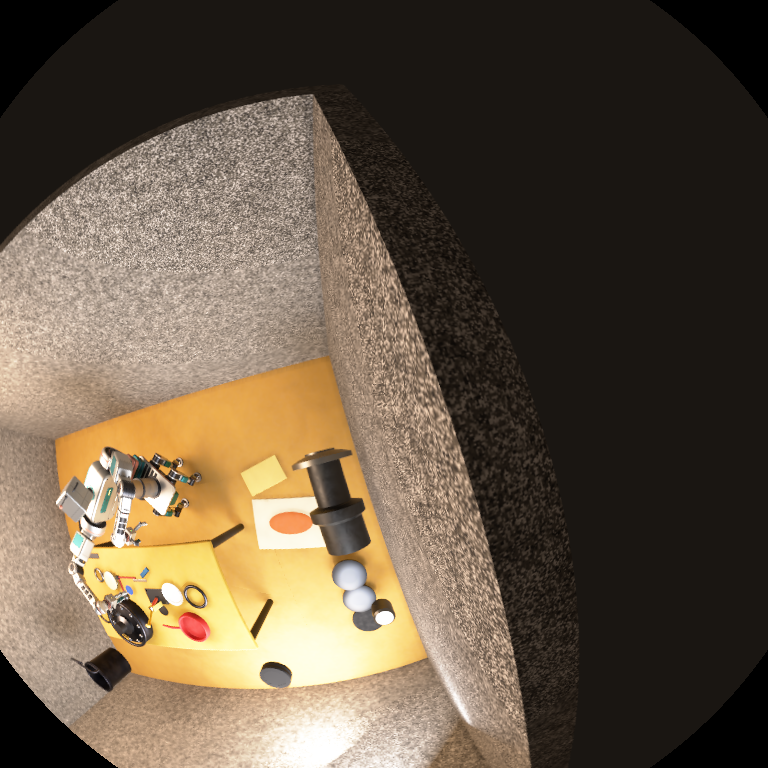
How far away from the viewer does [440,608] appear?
2.076 feet

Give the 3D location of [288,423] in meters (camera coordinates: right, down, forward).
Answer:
(-0.900, 0.372, 2.533)

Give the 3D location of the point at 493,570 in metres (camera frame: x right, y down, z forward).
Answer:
(0.130, 0.222, 0.267)

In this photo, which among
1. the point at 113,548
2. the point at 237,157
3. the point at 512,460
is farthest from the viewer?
the point at 113,548

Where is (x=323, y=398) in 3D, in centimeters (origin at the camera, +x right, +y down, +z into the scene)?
(-57.8, 13.8, 264.4)

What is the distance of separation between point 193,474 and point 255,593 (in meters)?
1.333

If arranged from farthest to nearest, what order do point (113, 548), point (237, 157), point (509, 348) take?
point (113, 548), point (237, 157), point (509, 348)

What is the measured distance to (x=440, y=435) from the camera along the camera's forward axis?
348mm

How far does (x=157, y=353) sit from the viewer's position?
1.568m

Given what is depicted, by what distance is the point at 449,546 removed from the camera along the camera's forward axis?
41.9cm

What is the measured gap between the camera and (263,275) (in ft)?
4.403

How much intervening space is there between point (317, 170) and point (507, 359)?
2.999 ft

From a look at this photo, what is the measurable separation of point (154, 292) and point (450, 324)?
1524 millimetres

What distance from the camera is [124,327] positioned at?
3.800ft

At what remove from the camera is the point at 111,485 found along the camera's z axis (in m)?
1.073

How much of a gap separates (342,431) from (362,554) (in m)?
1.201

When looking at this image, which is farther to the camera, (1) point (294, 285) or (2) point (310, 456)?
(1) point (294, 285)

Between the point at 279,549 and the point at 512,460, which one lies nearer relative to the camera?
the point at 512,460

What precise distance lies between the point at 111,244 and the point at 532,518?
5.143ft

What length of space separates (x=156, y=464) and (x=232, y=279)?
5.812ft

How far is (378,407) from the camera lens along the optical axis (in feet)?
2.425

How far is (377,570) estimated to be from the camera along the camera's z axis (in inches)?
89.33

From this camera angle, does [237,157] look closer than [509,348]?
No
